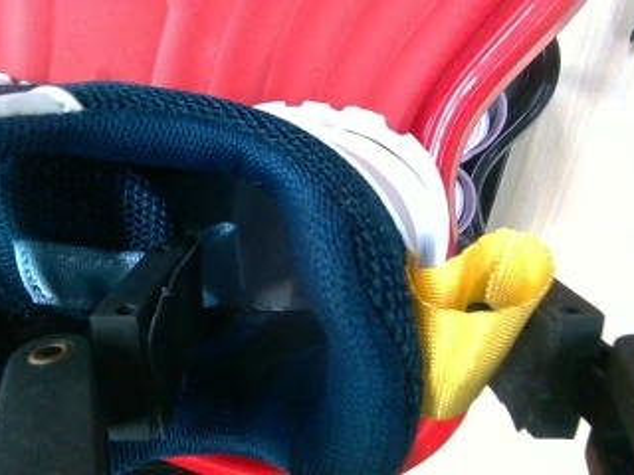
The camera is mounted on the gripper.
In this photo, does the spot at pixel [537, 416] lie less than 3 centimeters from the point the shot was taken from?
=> No
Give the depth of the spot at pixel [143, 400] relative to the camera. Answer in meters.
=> I'd estimate 0.068 meters.
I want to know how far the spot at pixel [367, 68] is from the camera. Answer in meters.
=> The camera is 0.159 meters from the spot at pixel [367, 68].
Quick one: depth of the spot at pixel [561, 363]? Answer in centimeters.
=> 7.6 centimeters, roughly.
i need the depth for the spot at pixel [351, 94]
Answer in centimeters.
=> The spot at pixel [351, 94] sits about 16.1 centimeters away.
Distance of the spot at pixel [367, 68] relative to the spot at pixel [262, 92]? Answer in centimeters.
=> Just about 3.9 centimeters.
